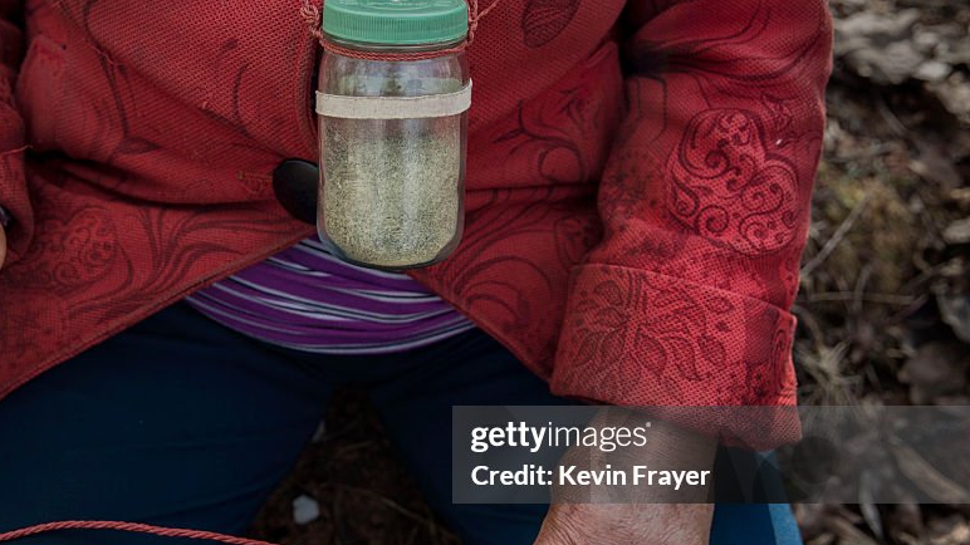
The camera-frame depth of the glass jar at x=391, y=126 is 81.8 cm.
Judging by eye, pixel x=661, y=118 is 96.4 cm from the camera.
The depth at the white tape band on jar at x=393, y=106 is 80.2 cm.
